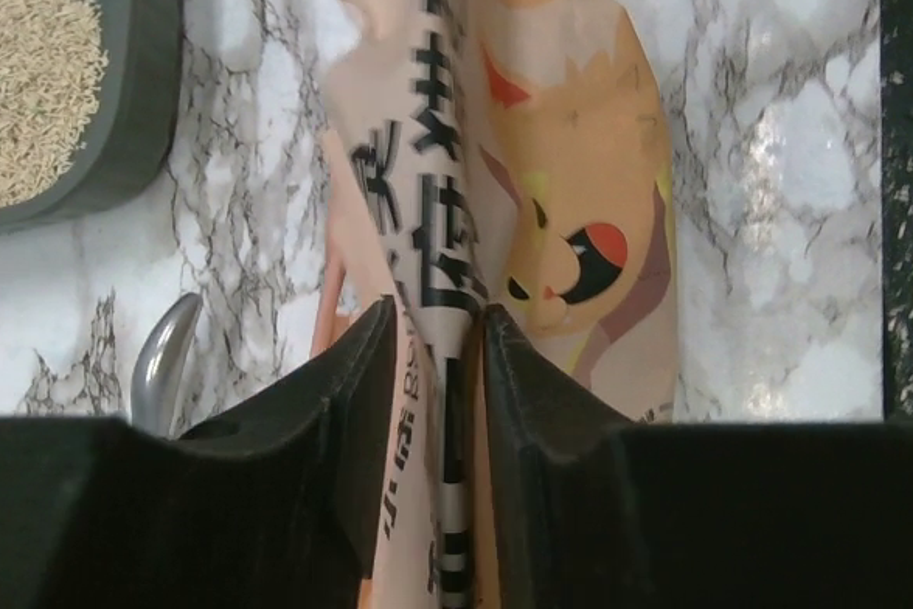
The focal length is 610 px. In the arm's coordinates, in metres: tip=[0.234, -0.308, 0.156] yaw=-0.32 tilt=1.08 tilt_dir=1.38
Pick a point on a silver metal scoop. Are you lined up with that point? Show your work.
Silver metal scoop: pixel (162, 356)
Where the gripper would land if lowered vertically: (439, 320)
Error right in the image ≈ -0.153 m
Error up in the image ≈ -0.008 m
Image right, in the arm's axes = (cos(yaw), sin(yaw)) = (cos(-0.32), sin(-0.32)) = (0.949, -0.315)
Image up, in the arm's axes = (-sin(yaw), cos(yaw)) = (0.315, 0.949)
Move = error right × image right + error up × image up = -0.153 × (0.949, -0.315) + (-0.008) × (0.315, 0.949) = (-0.148, 0.041) m
Target = tip + move = (0.234, -0.308) + (-0.148, 0.041) = (0.086, -0.267) m
Distance to move = √((-0.148)² + 0.041²) = 0.154 m
Lined up (within 0.02 m)? 0.154 ≥ 0.02, so no
